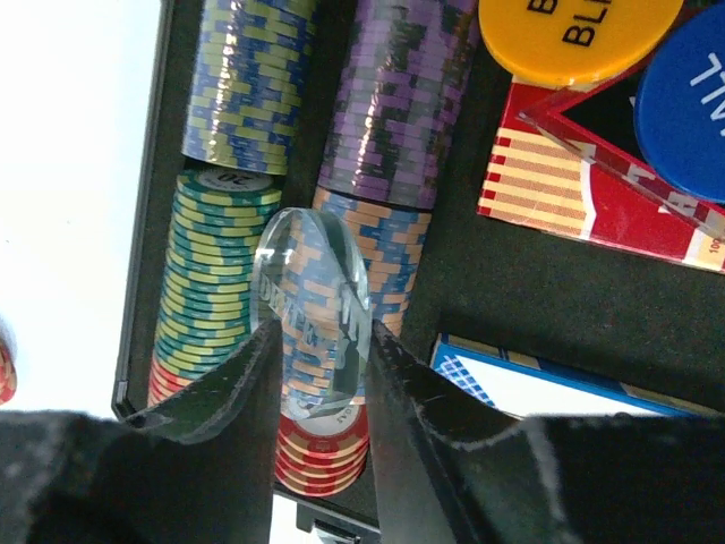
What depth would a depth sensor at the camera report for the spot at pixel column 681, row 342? I'd estimate 15.4 centimetres.
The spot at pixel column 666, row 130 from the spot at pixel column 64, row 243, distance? About 26.5 centimetres, straight-line.
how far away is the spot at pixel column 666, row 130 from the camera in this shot Roughly 12.6 centimetres.
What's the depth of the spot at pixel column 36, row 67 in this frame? Maybe 23.1 centimetres.
